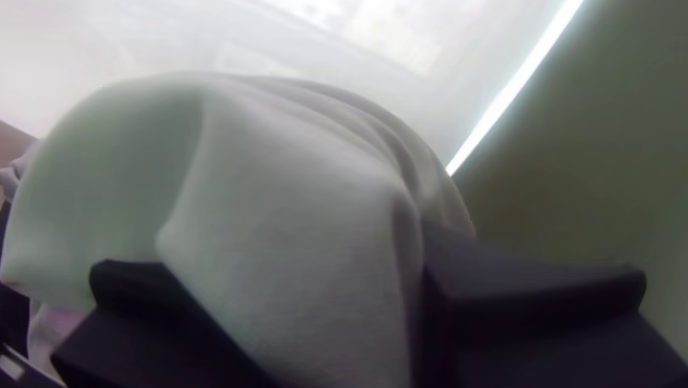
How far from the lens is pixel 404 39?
1.457 feet

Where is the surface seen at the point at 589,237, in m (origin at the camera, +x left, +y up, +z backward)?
(-0.325, -0.075, -0.401)

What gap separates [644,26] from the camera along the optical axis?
31.4 cm

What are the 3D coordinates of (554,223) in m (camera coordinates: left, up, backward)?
(-0.295, -0.053, -0.446)

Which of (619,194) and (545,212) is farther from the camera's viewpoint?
(545,212)

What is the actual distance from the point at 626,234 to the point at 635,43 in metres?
0.258

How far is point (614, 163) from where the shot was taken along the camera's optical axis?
14.71 inches

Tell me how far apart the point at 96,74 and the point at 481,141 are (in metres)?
0.645

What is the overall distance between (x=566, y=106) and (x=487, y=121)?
143 mm

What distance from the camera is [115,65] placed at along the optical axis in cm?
44.1

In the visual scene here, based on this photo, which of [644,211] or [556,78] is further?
[556,78]

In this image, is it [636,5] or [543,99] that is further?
[543,99]

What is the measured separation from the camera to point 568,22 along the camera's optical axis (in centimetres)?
42.0

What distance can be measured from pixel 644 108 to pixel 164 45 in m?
0.657

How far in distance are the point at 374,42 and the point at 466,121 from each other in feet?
0.683

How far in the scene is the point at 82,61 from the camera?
0.422 meters

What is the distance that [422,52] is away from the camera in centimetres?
46.0

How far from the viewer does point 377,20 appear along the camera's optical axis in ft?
1.388

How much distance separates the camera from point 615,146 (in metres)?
0.372

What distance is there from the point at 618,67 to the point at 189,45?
0.594 m

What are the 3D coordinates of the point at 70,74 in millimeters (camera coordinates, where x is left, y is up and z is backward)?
(428, 155, -411)
